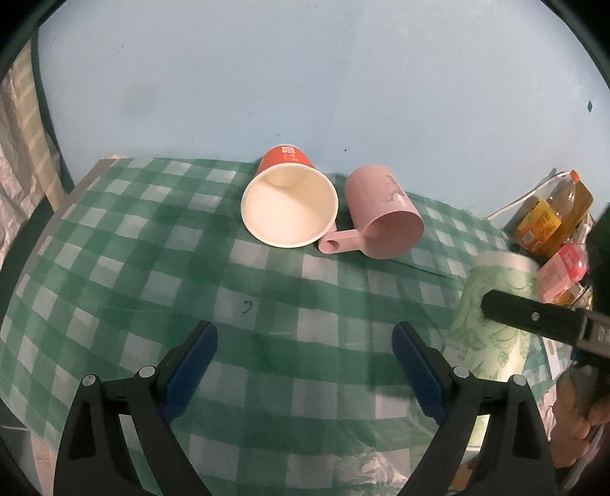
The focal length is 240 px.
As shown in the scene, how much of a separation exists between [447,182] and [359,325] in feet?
1.066

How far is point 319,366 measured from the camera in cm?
17.0

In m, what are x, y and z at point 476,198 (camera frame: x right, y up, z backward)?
(0.357, 0.118, -0.374)

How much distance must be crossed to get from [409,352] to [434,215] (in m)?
0.346

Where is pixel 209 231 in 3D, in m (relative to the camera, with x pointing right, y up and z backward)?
(-0.096, 0.026, -0.227)

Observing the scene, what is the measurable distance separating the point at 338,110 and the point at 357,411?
0.336m

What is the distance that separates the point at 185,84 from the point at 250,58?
93 mm

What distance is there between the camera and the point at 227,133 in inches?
11.26

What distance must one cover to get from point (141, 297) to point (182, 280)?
1.63 inches

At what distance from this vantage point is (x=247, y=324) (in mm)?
178

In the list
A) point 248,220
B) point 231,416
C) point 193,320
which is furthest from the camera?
point 248,220

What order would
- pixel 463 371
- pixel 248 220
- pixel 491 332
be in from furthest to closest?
1. pixel 248 220
2. pixel 491 332
3. pixel 463 371

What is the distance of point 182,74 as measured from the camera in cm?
20.6

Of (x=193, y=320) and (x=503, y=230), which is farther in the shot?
(x=503, y=230)

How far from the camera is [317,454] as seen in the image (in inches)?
4.91

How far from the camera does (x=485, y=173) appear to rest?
0.324 metres

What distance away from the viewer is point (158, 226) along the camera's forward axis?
214 mm

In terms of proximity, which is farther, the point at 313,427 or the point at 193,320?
the point at 193,320

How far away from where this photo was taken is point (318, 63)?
21.3 cm

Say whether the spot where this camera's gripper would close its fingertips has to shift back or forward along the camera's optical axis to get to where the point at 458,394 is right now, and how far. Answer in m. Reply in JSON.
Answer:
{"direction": "back", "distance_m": 0.077}

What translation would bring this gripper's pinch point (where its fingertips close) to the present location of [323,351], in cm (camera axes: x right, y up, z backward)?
(1.7, -4.2, -4.9)

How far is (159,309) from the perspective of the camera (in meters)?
0.165

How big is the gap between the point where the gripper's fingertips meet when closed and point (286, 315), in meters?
0.064

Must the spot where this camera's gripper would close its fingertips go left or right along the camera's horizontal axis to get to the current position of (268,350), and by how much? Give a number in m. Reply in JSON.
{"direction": "left", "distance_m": 0.026}

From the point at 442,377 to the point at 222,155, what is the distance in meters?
0.355

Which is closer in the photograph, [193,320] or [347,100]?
[193,320]

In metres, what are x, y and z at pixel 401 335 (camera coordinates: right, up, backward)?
(0.046, -0.037, -0.099)
